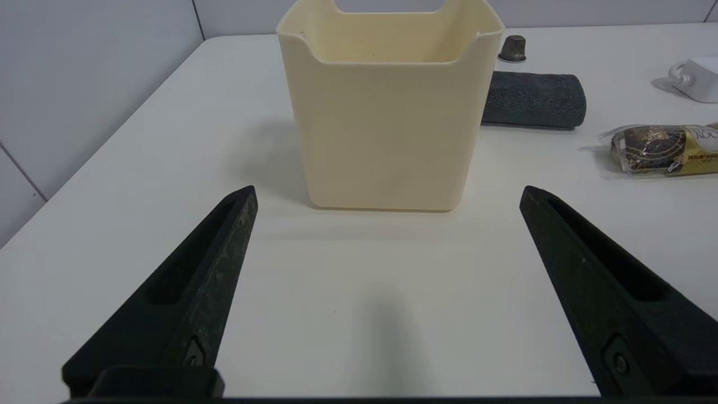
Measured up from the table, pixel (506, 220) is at 0.0 cm.
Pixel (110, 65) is 5.2 cm above the table.
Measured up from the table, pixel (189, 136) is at 0.0 cm.
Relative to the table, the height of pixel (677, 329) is 12.1 cm.
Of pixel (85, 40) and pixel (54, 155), pixel (85, 40) is higher.
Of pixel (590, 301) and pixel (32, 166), pixel (590, 301) is higher.
